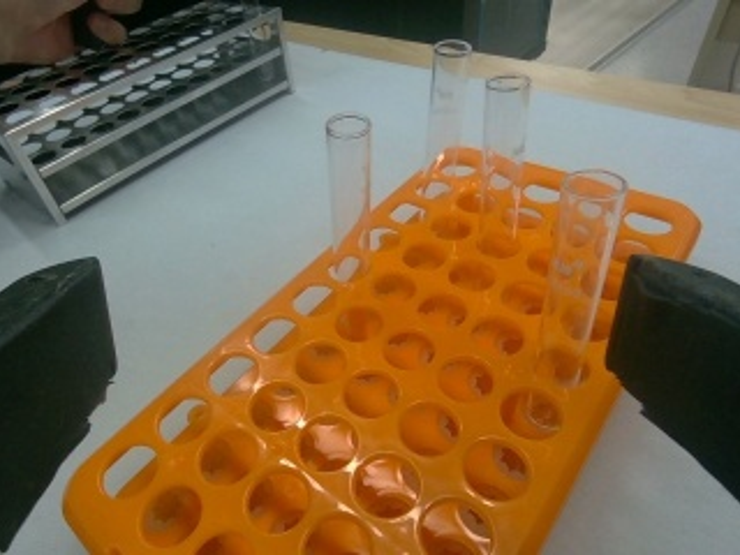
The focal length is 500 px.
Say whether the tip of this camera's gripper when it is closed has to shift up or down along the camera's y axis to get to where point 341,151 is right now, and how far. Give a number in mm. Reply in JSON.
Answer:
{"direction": "up", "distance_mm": 48}

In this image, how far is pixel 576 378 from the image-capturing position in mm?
164

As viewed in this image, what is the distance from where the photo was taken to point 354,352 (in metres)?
0.180

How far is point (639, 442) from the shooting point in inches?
8.06

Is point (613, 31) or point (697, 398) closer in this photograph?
point (697, 398)

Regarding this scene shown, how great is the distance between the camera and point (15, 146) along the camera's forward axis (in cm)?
29.7

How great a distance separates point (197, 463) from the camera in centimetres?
15.1

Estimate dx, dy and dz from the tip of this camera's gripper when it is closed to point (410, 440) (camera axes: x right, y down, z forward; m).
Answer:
(0.014, 0.044, 0.044)

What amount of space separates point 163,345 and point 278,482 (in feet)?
0.435

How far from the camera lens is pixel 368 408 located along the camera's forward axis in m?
0.168

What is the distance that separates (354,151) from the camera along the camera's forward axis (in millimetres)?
164

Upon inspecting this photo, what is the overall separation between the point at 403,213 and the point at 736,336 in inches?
8.49

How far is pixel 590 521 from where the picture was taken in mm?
185

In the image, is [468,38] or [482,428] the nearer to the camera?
[482,428]

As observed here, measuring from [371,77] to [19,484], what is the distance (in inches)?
18.52

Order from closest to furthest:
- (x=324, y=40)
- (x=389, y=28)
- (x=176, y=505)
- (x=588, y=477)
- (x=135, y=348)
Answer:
(x=176, y=505) → (x=588, y=477) → (x=135, y=348) → (x=324, y=40) → (x=389, y=28)

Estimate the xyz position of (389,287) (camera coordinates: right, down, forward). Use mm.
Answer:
(8, 4, 209)

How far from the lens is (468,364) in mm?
177

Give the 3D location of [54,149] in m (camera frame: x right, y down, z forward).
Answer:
(-0.218, -0.089, 0.326)

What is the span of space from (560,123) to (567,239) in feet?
0.918

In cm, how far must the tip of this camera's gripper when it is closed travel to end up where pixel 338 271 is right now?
9.5

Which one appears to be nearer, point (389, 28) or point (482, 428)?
point (482, 428)

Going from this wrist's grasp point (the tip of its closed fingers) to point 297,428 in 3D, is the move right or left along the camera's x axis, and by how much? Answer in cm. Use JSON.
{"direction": "left", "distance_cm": 2.2}

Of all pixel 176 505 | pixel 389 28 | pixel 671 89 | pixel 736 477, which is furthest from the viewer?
pixel 389 28

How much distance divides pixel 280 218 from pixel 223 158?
0.330ft

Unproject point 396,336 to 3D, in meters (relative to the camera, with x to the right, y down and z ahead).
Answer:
(0.009, 0.022, 0.185)

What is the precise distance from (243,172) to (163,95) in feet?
0.294
